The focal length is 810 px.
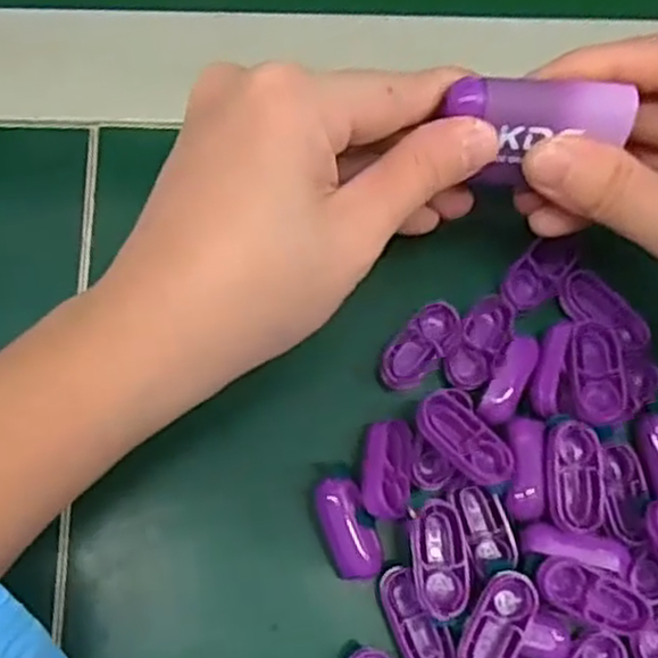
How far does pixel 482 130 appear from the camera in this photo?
23.0 centimetres

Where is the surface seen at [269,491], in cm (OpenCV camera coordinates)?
(-2.1, 5.6, 27.6)

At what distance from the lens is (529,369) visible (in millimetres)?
278

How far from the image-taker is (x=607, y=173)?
23.3 cm

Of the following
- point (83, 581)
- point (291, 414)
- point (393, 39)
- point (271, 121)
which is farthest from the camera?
point (393, 39)

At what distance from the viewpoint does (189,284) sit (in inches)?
7.83

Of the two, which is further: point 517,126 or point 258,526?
point 258,526

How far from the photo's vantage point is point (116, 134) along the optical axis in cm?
29.8

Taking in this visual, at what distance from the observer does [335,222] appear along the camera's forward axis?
0.694 ft

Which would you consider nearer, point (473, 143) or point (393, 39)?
point (473, 143)

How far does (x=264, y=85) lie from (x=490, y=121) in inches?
2.72

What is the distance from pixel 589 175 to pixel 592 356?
67 millimetres

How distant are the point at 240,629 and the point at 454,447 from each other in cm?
9.2

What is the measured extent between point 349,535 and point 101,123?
0.17m

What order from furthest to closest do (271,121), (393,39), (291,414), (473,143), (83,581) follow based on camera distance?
(393,39) > (291,414) > (83,581) > (473,143) > (271,121)

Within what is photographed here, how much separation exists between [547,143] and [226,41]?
0.14 metres

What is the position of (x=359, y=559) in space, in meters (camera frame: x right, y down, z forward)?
(0.009, 0.072, 0.253)

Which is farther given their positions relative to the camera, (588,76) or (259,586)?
(259,586)

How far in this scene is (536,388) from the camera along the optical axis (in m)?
0.28

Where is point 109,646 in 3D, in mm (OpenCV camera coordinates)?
(-71, 103, 252)

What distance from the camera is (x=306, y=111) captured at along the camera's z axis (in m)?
0.20

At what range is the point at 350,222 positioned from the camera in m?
0.21
